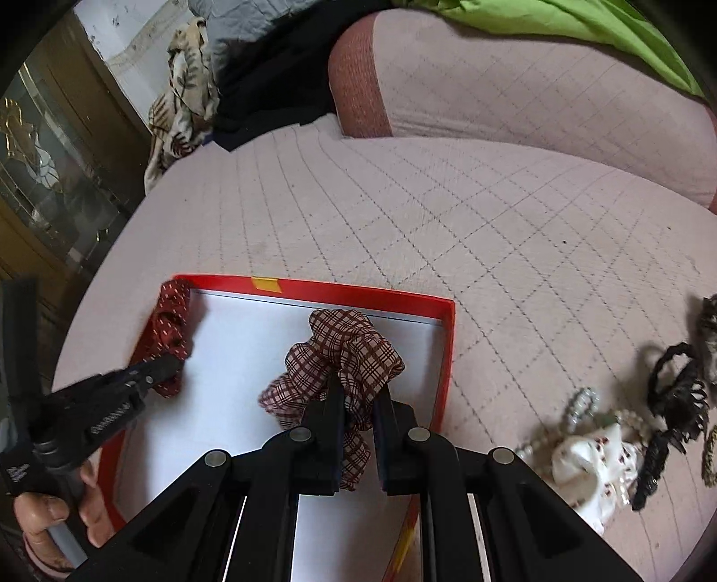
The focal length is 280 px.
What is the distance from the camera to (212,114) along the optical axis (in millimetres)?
467

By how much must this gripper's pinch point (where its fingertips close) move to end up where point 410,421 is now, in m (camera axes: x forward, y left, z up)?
(-0.043, -0.018, -0.002)

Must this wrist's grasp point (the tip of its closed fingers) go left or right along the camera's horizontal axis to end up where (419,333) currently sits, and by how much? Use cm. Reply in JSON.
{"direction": "right", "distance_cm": 4.0}

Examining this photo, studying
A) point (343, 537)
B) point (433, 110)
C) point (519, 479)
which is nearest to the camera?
point (519, 479)

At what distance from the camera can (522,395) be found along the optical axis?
13.8 cm

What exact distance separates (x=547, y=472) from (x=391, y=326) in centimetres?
14.0

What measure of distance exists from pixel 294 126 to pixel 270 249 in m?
0.306

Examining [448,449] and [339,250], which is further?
[339,250]

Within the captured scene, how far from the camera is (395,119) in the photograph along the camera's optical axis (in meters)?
0.326

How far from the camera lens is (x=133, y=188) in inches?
27.84

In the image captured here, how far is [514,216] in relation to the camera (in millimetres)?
202

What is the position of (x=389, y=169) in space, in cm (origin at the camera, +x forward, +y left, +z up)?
(28.1, -3.9, 15.6)

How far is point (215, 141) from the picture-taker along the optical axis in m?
0.484

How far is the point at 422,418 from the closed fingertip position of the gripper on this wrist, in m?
0.049

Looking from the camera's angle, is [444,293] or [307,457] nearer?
[307,457]

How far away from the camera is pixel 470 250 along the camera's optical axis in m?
0.197

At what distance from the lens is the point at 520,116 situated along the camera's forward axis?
246 millimetres

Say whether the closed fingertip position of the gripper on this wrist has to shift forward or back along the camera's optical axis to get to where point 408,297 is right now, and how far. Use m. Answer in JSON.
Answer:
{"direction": "forward", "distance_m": 0.030}

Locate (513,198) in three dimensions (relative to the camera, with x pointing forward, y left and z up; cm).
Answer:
(21.3, -15.0, 10.3)

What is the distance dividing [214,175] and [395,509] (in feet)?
1.687

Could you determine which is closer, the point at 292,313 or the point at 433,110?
the point at 292,313

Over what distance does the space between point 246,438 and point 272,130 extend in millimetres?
491

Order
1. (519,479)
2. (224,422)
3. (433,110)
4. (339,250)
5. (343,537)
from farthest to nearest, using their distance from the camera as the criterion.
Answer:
(433,110)
(339,250)
(224,422)
(343,537)
(519,479)

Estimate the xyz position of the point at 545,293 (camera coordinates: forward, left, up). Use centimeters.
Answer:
(16.2, -13.7, 1.0)

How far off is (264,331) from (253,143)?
1.275 feet

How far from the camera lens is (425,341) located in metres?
0.167

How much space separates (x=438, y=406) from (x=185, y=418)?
187mm
